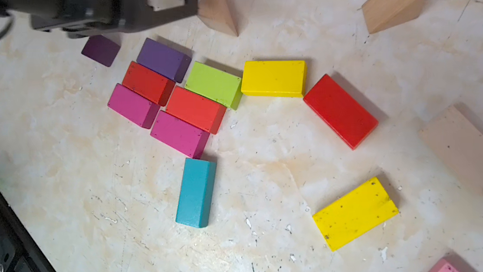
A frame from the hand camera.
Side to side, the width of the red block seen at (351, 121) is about 1 in.
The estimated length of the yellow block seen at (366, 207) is 2 in.
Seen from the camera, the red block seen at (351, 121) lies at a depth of 10 in.
